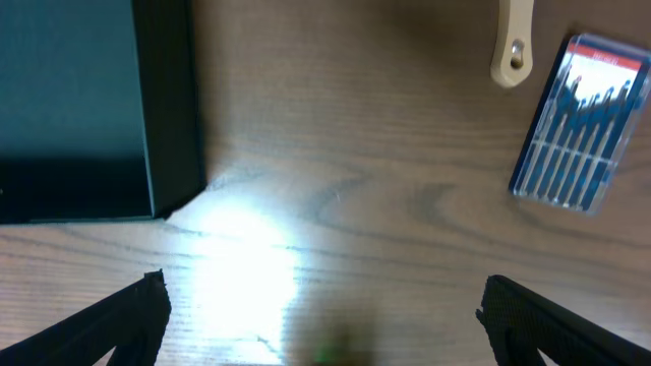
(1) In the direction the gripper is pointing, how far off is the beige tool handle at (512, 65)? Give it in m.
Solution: Around 0.20 m to go.
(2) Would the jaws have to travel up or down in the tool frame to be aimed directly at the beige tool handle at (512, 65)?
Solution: Go up.
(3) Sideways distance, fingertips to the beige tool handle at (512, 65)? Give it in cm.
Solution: Maybe 15 cm to the right.
